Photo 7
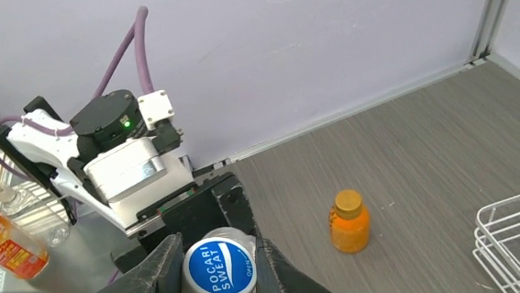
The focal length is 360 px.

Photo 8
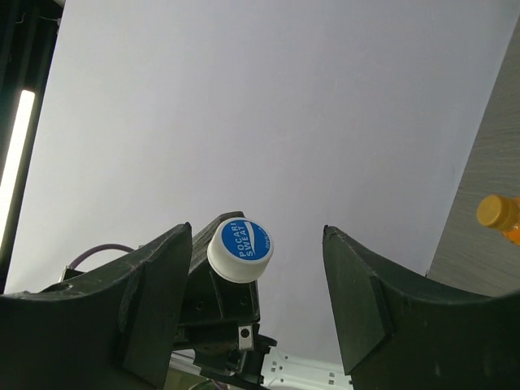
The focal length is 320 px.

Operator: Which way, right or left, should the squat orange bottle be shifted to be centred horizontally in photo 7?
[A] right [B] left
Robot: [B] left
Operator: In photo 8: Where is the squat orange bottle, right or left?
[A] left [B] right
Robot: [B] right
